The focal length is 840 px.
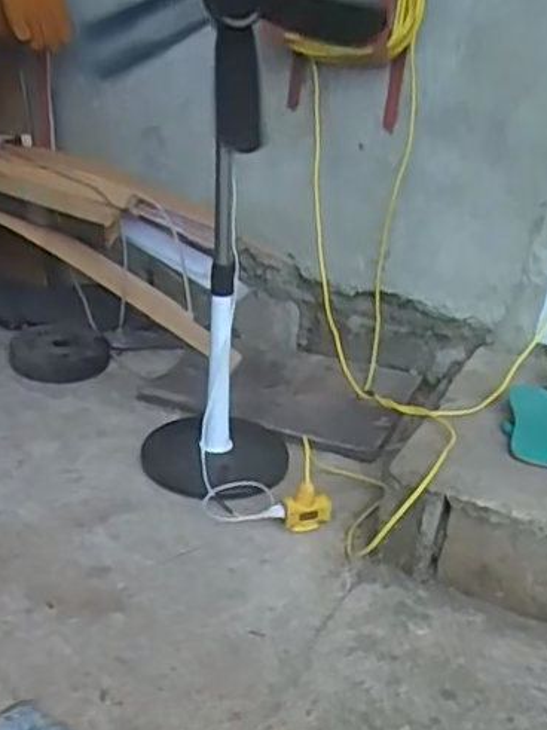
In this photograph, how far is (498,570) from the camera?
1.204 metres

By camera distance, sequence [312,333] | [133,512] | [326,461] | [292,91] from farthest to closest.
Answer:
1. [312,333]
2. [292,91]
3. [326,461]
4. [133,512]

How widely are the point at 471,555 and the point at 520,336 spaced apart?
586 millimetres

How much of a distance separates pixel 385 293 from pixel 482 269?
0.662ft

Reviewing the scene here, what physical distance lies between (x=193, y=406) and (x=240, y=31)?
741 millimetres

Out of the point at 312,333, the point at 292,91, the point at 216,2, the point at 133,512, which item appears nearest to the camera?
the point at 216,2

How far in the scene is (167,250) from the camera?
1.693 meters

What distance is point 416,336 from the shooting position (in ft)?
5.898

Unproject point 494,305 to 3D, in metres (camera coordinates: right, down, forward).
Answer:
(0.434, -0.111, 1.700)

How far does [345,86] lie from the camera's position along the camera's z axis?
5.467 feet

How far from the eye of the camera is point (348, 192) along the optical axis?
175.1 centimetres

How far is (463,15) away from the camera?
61.26 inches

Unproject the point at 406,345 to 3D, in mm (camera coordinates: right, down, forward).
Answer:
(281, -35, 1811)

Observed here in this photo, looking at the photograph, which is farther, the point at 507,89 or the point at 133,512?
the point at 507,89

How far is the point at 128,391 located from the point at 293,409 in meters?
0.344

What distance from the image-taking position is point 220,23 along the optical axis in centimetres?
114.3

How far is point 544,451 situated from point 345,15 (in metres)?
0.689

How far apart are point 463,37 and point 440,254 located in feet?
1.249

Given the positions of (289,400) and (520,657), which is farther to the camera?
(289,400)

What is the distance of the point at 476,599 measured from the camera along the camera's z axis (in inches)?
48.11

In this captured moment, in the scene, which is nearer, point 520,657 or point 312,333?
point 520,657

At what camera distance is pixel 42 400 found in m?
1.674

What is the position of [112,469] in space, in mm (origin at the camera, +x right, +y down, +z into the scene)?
(-289, 188, 1479)
